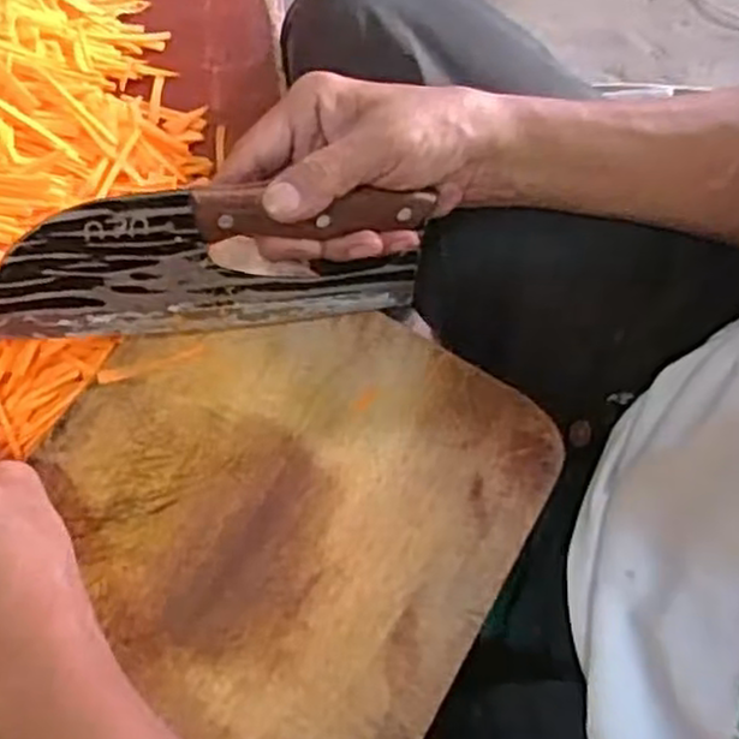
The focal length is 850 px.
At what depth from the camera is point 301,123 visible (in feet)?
1.353

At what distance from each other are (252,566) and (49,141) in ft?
0.875

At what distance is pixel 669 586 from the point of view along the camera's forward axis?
14.67 inches

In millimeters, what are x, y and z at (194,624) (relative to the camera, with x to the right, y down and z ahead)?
(-85, 120, 410)

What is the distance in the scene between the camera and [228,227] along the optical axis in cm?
40.5

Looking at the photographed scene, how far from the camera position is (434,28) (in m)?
0.514

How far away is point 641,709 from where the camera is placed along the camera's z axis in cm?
36.8

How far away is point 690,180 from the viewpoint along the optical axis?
460mm

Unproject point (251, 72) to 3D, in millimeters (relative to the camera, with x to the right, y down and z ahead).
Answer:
(-86, -215, 596)

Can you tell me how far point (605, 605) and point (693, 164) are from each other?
0.745 ft

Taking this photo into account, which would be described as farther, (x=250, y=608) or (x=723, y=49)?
(x=723, y=49)

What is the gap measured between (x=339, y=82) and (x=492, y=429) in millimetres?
199

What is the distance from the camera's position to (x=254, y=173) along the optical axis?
0.408 meters

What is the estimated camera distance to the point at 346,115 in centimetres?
41.2

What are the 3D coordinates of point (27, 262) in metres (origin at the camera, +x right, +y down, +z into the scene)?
(-0.164, -0.051, 0.389)

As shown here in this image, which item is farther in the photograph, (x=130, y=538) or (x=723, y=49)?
(x=723, y=49)

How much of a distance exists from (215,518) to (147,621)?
5.8cm

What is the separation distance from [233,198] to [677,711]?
0.283 m

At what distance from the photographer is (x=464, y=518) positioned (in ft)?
1.473

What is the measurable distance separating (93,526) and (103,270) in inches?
5.02
